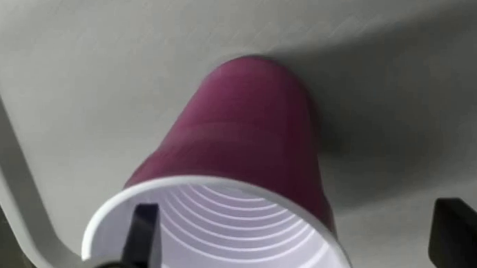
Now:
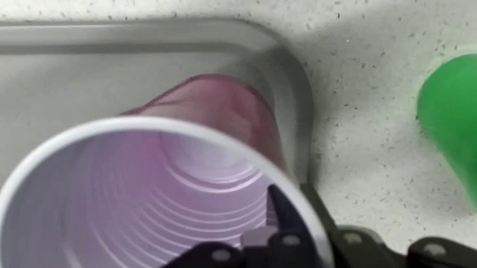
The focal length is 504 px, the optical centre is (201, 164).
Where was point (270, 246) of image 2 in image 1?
on the gripper
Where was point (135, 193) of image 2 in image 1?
out of view
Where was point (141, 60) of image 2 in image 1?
out of view
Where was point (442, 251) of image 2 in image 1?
on the gripper
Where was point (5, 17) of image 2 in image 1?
out of view
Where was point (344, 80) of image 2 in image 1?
out of view
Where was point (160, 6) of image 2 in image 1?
out of view
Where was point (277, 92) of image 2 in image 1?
out of view
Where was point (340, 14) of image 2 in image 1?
out of view
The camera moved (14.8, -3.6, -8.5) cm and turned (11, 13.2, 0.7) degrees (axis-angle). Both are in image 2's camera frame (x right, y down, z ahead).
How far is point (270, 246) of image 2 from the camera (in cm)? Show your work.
In image 1: it moves with the camera, so can't triangulate
Estimated depth ≈ 12.3 cm
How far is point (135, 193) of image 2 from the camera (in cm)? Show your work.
In image 1: out of view, so can't triangulate
Estimated depth ≈ 22.0 cm
